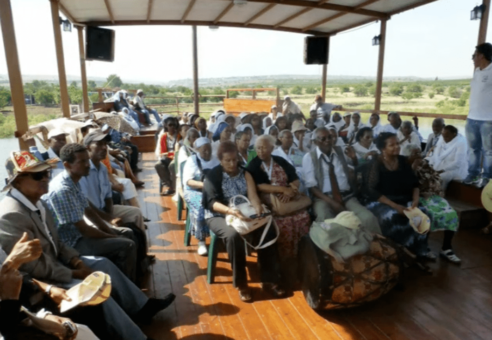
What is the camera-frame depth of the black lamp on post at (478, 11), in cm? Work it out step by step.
Edge pixels: (477, 5), (477, 19)
Actual size across the line of sight ≈ 19.2 cm
Apparent size = 19 - 5 = 14 px
Focal length ≈ 360 px
Depth = focal length × actual size / apparent size = 360 × 19.2 / 14 = 493.7 cm
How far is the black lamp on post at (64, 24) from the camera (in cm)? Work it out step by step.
Edge pixels: (60, 16), (67, 31)
Actual size across the line of sight ≈ 28.3 cm
Apparent size = √((67 - 60)² + (31 - 16)²) = 17 px
Depth = focal length × actual size / apparent size = 360 × 28.3 / 17 = 599.3 cm
